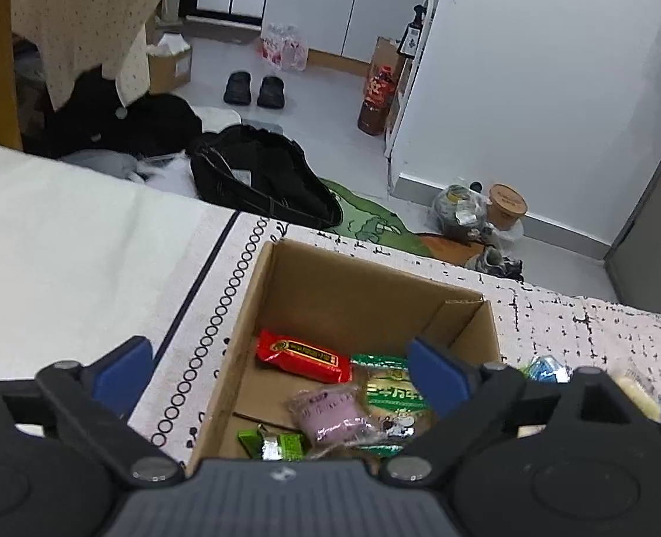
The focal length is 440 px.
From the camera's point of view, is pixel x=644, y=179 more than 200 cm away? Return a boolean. False
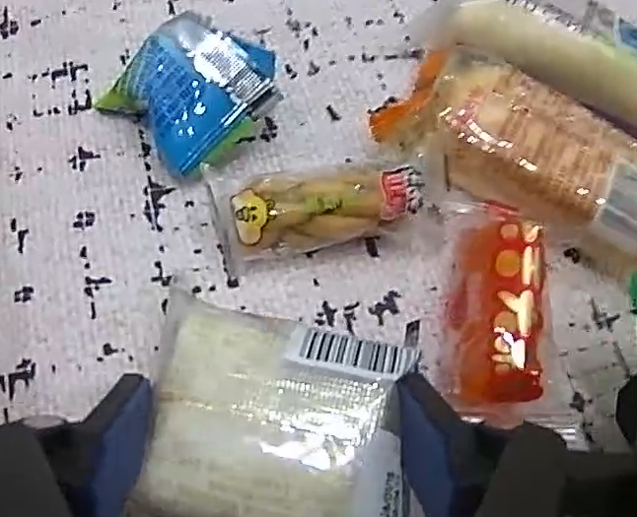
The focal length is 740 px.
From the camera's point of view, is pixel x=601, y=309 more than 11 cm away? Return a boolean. True
